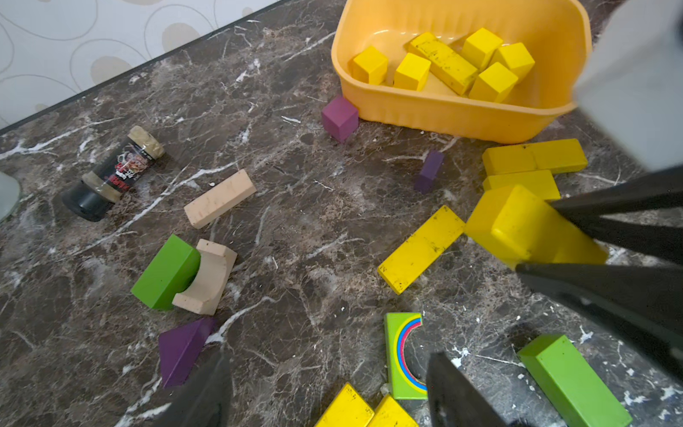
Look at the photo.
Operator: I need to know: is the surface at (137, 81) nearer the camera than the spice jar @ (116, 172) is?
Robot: no
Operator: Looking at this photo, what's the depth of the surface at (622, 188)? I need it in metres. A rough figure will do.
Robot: 0.13 m
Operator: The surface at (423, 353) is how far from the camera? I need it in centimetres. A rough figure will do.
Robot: 26 cm
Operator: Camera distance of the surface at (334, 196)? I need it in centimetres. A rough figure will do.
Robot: 31 cm
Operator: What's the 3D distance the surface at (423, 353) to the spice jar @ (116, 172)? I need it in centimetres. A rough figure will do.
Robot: 35 cm
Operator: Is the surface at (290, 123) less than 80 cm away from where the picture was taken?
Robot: yes
